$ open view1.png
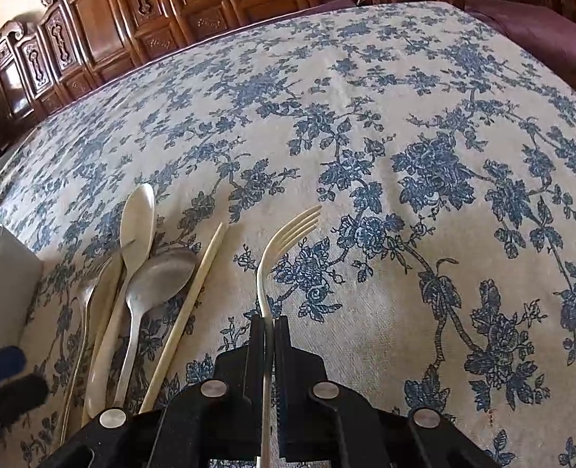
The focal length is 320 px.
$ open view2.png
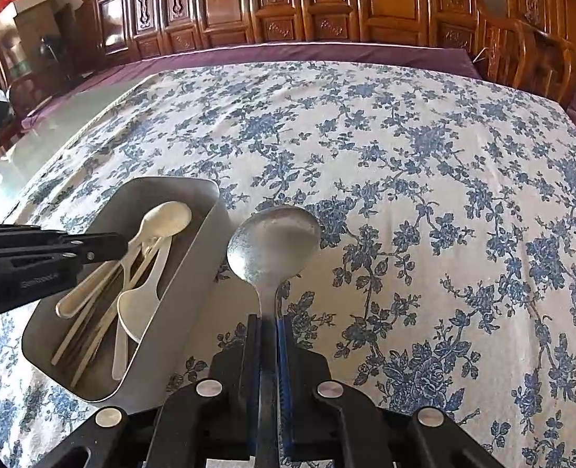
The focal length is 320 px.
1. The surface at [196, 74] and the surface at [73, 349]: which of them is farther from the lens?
The surface at [196, 74].
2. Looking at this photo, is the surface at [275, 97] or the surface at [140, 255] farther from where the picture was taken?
The surface at [275, 97].
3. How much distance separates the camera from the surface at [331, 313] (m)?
About 0.239 metres.
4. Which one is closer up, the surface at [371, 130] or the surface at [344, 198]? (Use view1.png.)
The surface at [344, 198].
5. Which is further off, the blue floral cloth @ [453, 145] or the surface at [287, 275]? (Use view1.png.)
The blue floral cloth @ [453, 145].
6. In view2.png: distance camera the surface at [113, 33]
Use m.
About 1.345 metres.
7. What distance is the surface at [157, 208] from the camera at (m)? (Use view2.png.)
About 0.274 metres.
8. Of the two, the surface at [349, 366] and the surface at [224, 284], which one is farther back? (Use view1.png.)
The surface at [224, 284].
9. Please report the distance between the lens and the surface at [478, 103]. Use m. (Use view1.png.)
About 0.209 metres.
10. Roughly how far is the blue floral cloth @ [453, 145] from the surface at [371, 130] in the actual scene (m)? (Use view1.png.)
About 0.059 metres.
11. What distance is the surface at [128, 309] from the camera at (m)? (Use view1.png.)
About 0.168 metres.
